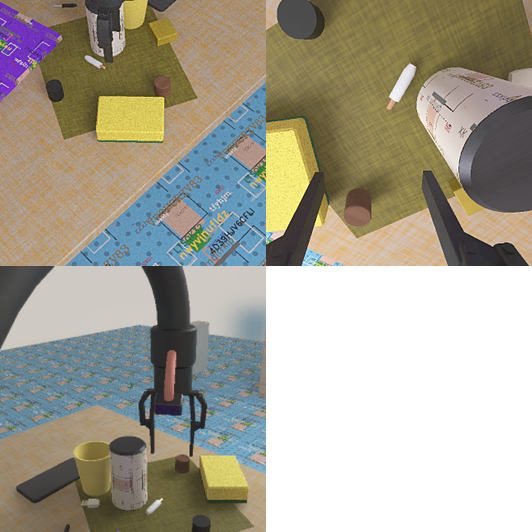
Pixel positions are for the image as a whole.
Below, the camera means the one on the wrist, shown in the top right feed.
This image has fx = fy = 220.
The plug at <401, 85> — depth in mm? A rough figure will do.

201 mm

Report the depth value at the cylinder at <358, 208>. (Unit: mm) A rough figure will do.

226 mm

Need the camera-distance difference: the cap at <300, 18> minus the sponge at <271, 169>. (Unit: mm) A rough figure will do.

-39 mm

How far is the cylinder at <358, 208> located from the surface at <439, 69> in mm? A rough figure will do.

161 mm

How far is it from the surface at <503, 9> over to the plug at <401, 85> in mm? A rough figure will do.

107 mm

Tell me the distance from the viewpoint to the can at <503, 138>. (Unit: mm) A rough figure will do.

105 mm

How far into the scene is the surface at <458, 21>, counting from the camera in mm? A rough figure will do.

197 mm

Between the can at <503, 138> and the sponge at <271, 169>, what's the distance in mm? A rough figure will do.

189 mm

